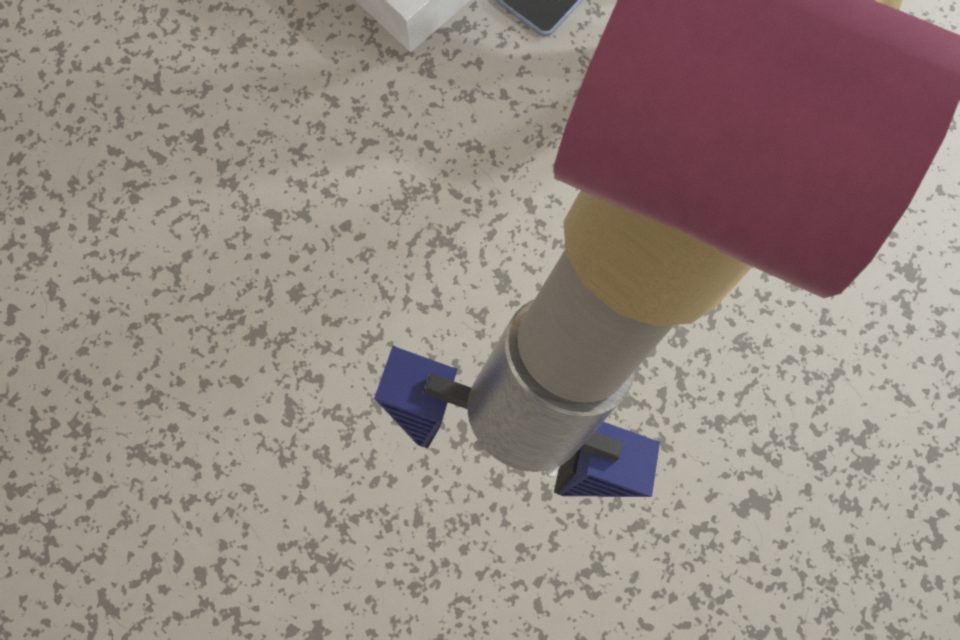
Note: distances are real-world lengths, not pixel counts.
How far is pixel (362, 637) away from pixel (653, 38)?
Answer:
Taking depth into account, pixel (362, 637) and pixel (653, 38) are 0.685 meters apart.
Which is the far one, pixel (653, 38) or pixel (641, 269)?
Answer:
Comparing pixel (641, 269) and pixel (653, 38), the more distant object is pixel (641, 269).
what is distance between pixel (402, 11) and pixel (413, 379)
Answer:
In the real scene, pixel (402, 11) and pixel (413, 379) are separated by 0.552 meters, point to point.
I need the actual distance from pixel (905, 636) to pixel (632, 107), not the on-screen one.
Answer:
Between pixel (905, 636) and pixel (632, 107), the distance is 0.733 meters.
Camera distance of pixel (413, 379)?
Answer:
The camera sees pixel (413, 379) at a depth of 0.440 meters.
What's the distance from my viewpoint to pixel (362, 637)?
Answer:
As far as I can tell, pixel (362, 637) is 0.818 meters from the camera.
